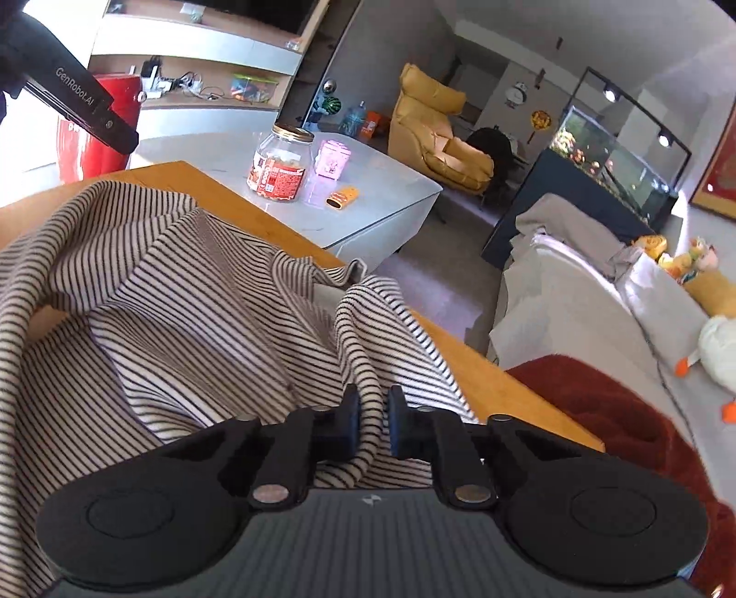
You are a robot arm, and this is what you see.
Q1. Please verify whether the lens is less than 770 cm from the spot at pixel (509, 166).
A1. yes

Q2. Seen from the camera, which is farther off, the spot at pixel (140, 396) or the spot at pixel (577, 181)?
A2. spot at pixel (577, 181)

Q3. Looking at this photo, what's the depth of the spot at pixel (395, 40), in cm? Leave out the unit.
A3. 302.9

